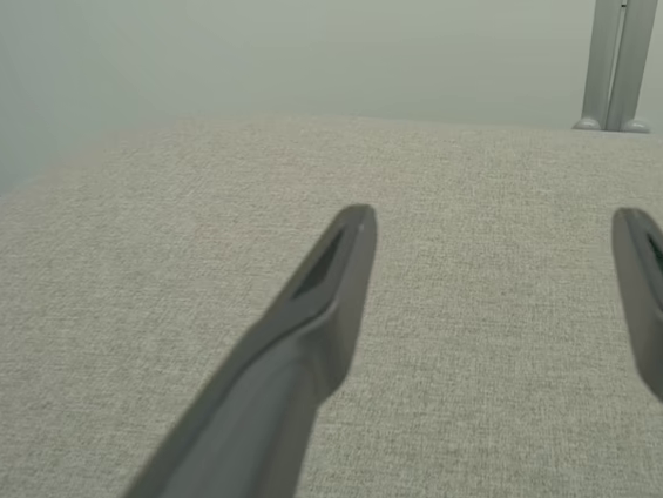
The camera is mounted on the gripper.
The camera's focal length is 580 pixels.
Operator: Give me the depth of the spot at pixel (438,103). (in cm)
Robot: Close to 76.8 cm.
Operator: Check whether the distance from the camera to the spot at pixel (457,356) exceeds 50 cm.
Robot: no
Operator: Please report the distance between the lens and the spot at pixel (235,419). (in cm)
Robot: I'd say 7.0 cm.
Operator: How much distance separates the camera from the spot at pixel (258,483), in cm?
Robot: 6.8 cm.
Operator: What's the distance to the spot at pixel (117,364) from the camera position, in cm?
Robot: 28.4 cm or so.
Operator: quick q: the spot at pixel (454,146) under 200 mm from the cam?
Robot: no
